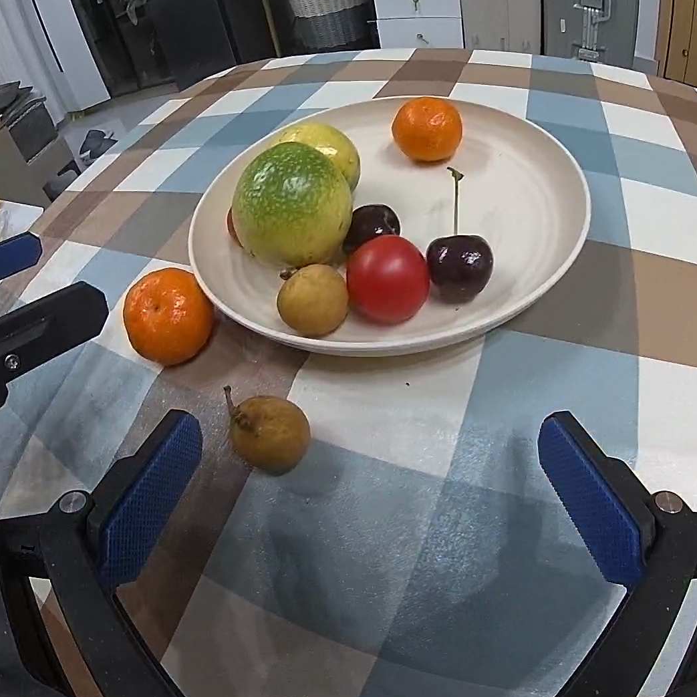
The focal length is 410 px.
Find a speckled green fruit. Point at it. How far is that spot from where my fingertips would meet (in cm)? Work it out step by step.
Where the fingertips would meet: pixel (374, 416), depth ≈ 12.9 cm
Speckled green fruit: pixel (289, 200), depth ≈ 14.2 cm
Forward = object depth − fingertip depth = 14.2 − 12.9 = 1.3 cm
Right of the fingertips ≈ -3.0 cm
Down from the fingertips ≈ -7.3 cm
Total distance = √(forward² + right² + down²) = √(1.3² + (-3.0)² + (-7.3)²) = 8.0 cm
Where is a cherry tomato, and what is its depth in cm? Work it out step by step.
Position in the image: (385, 269)
Edges: (380, 236), (396, 322)
Size in the image = √((396 − 380)² + (322 − 236)²) = 87 px
Real size ≈ 3.3 cm
Depth = focal length × real size ÷ size in the image = 410 × 3.3 ÷ 87 = 15.6 cm
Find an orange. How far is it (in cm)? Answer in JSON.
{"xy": [167, 308], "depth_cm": 15.2}
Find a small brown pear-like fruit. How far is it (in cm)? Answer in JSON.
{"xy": [267, 429], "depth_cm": 12.0}
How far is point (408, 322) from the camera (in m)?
0.16
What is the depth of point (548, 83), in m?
0.31
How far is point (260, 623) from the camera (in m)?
0.10
